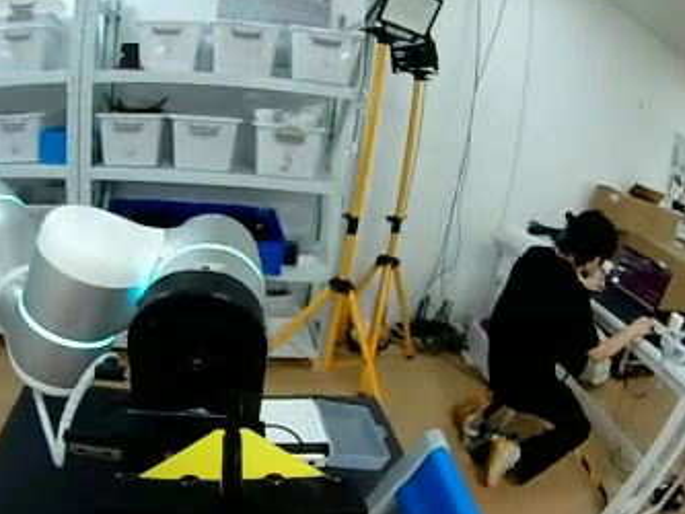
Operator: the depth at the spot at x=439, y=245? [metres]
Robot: Roughly 2.69 m.
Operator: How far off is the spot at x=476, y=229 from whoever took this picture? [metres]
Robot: Roughly 2.73 m.
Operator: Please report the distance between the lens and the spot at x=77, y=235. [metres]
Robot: Roughly 0.29 m.
